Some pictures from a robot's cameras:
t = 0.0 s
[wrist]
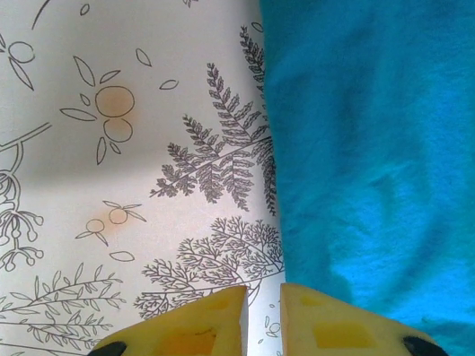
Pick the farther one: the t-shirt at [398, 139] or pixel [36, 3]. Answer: t-shirt at [398, 139]
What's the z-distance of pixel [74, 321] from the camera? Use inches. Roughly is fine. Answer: 6
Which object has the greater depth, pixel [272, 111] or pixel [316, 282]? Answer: pixel [316, 282]
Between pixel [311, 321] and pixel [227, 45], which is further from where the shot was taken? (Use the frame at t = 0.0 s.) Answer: pixel [227, 45]
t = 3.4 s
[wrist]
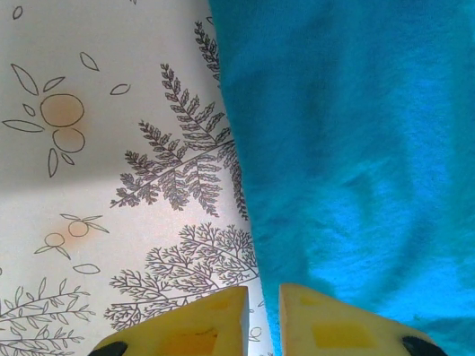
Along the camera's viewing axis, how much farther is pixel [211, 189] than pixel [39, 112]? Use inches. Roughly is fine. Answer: 1
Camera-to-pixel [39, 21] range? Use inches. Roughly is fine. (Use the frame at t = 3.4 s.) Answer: 4
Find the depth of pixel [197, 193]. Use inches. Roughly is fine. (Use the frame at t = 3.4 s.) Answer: 5
